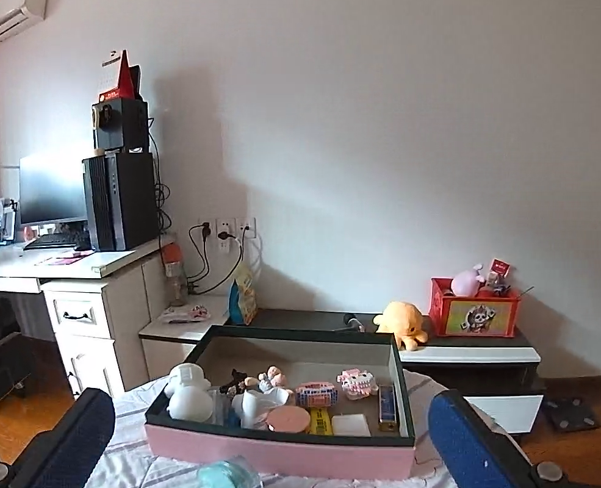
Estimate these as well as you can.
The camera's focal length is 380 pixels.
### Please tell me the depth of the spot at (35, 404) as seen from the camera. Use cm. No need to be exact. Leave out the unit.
134

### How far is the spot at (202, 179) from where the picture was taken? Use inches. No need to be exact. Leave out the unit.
59

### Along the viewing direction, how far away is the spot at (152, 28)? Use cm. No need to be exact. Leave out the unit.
141

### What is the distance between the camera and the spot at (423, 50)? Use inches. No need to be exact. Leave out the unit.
51

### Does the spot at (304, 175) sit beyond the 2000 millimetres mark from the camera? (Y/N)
N

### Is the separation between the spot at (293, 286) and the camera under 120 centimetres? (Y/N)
N

